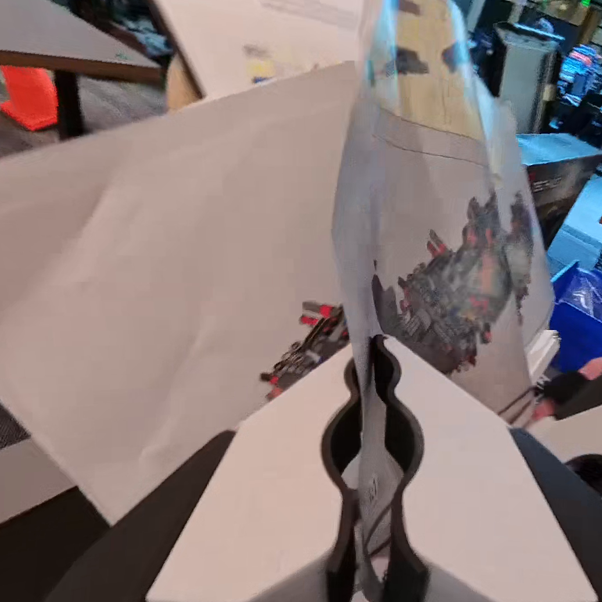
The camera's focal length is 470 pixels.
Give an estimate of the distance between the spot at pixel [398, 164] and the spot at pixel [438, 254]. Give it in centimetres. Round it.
around 4 cm
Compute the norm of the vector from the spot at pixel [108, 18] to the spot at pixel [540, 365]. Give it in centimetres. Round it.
around 458 cm
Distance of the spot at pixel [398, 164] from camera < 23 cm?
yes
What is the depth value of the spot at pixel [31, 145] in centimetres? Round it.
around 281 cm
